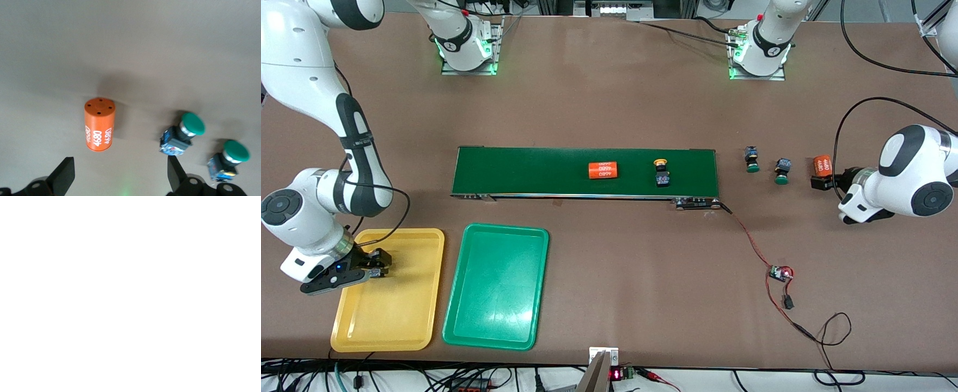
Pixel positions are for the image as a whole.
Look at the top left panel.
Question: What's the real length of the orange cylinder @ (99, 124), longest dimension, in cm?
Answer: 9.0 cm

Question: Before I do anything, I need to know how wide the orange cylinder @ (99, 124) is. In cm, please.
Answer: 4.4 cm

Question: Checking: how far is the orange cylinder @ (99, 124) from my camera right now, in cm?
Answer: 23.0 cm

